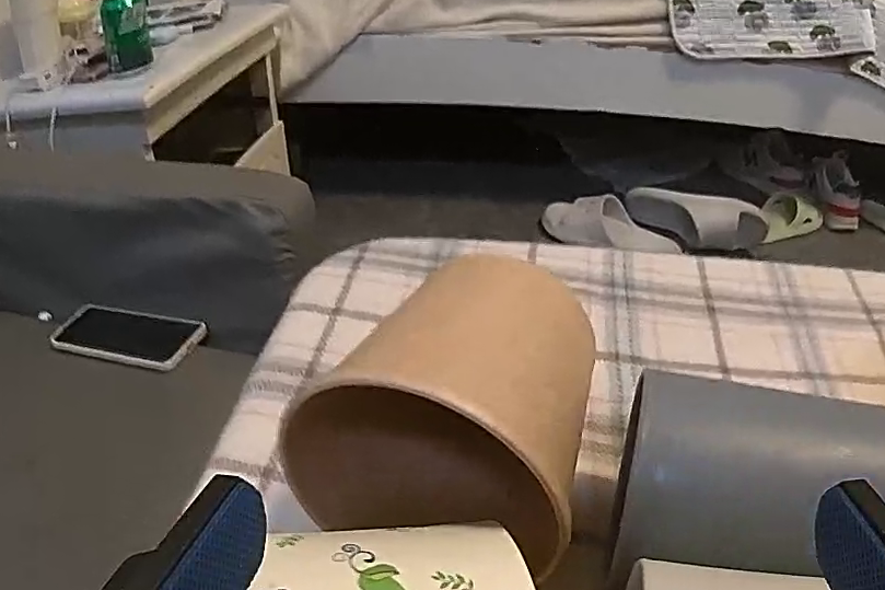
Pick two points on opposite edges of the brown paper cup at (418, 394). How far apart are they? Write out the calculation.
Actual size ≈ 7.1 cm
Endpoints: (328, 373), (580, 432)
Size in pixels = √((580 - 328)² + (432 - 373)²) = 259 px
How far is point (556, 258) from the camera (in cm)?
36.5
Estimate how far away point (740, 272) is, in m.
0.36
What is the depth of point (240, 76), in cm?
108.1
